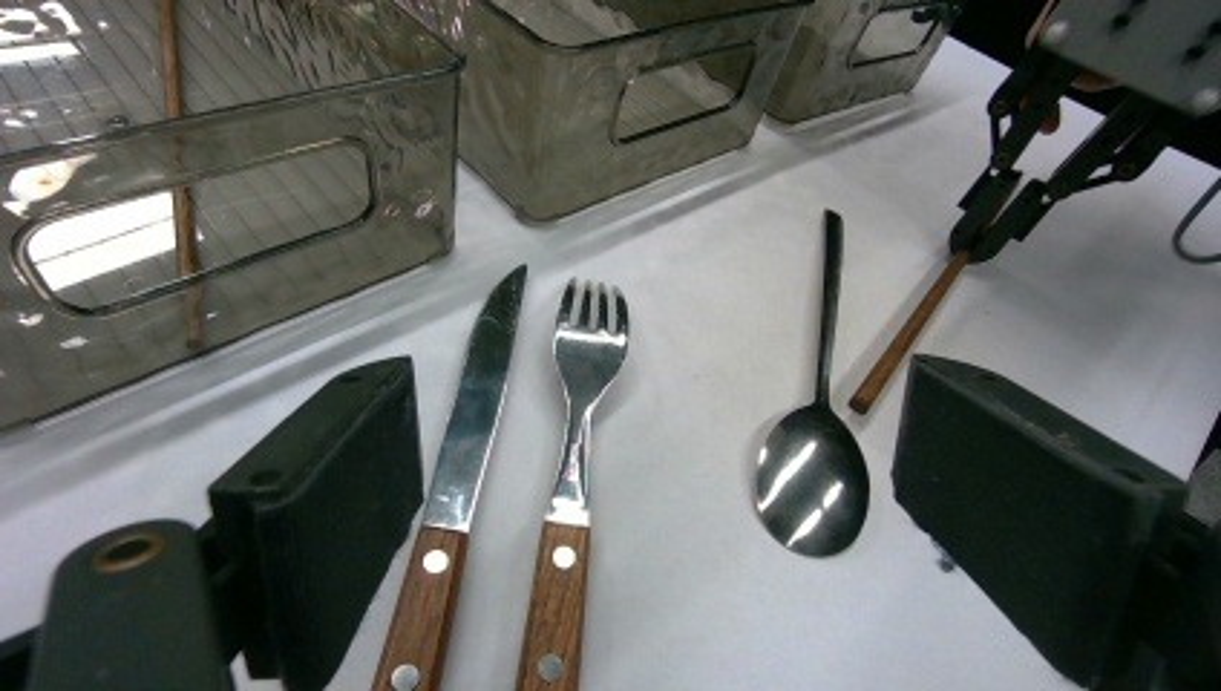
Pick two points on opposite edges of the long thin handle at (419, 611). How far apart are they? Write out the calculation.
Physical size ≈ 1.3 cm
Edge pixels: (398, 606), (452, 619)
Apparent size = √((452 − 398)² + (619 − 606)²) = 56 px
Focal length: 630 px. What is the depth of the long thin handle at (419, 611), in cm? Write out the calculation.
Distance from the camera = focal length × physical size / apparent size = 630 × 1.3 / 56 = 14.6 cm
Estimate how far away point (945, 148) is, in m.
0.383
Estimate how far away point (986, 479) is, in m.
0.081
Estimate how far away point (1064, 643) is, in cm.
7.0
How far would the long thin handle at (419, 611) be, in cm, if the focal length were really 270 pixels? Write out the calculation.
Distance from the camera = focal length × physical size / apparent size = 270 × 1.3 / 56 = 6.3 cm
